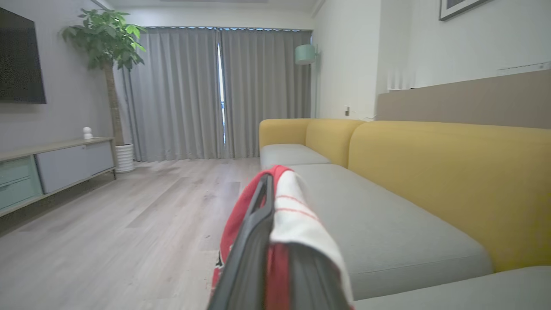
checking depth order, point 291,154 or point 213,32 nearer the camera?
Point 291,154
I'm trying to tell which is farther from the camera, point 200,184 or point 169,81.
Point 169,81
What distance is point 247,112 from the camera at? [meters]
3.47 metres
Out of point 450,274 and point 492,43, which one is the farther away?
Point 492,43
Judging from the image, how far is point 291,154 from point 169,81? [meters]
2.52 metres
